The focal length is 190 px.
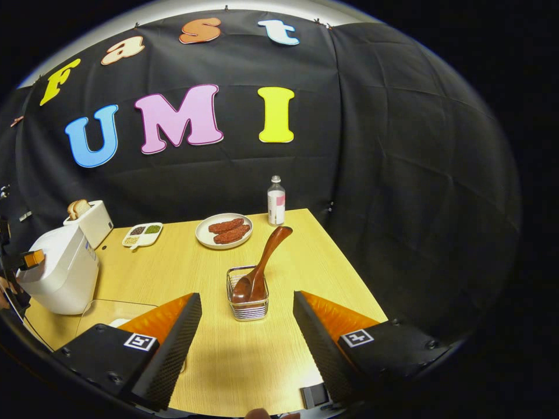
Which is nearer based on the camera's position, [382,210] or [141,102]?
[141,102]

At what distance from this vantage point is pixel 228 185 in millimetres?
818

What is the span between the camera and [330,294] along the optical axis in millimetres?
397

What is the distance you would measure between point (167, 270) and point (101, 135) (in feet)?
2.42

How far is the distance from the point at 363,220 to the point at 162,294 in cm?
91.6

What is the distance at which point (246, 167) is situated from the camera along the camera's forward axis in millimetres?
808

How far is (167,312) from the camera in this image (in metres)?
0.09

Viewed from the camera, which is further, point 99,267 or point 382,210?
point 382,210

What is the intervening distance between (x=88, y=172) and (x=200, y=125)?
610 millimetres

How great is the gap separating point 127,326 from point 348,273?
499 mm

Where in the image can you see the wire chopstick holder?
(249, 307)

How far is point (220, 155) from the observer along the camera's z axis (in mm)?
745

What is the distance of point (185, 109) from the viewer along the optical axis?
0.59 m

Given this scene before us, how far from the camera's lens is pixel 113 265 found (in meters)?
0.42

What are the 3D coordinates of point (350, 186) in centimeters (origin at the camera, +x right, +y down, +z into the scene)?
(38.0, -13.6, 93.0)

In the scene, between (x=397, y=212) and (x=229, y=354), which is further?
(x=397, y=212)

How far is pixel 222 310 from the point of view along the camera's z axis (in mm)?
345

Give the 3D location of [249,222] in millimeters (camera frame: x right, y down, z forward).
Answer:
(-107, 54, 667)
